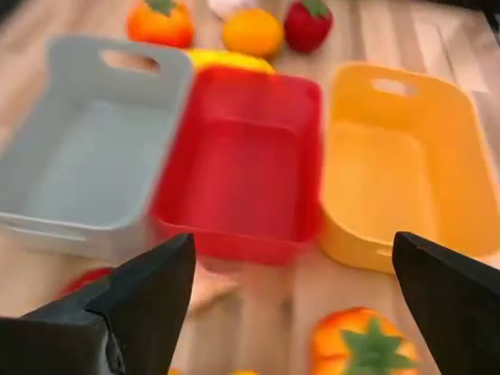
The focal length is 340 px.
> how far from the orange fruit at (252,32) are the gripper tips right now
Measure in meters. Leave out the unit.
0.372
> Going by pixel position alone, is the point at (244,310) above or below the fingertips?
below
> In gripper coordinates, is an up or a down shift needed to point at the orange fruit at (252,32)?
up
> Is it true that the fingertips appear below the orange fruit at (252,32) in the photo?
yes
